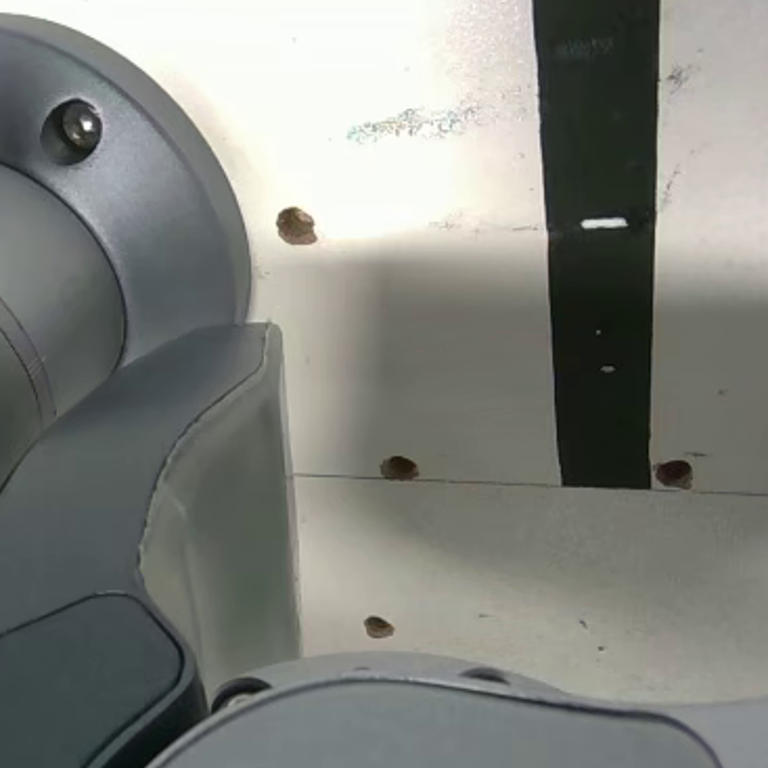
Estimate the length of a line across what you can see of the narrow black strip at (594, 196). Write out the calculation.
Physical span ≈ 2.0 cm
Edges: (545, 196), (656, 196)
Span in pixels = 656 - 545 = 111 px
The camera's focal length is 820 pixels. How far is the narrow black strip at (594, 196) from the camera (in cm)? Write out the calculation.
Distance from the camera = focal length * physical span / span in pixels = 820 * 2.0 / 111 = 14.8 cm
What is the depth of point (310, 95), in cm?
16.1
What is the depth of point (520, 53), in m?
0.145
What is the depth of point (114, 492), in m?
0.085
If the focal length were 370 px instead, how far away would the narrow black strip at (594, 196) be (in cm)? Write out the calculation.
Distance from the camera = focal length * physical span / span in pixels = 370 * 2.0 / 111 = 6.7 cm
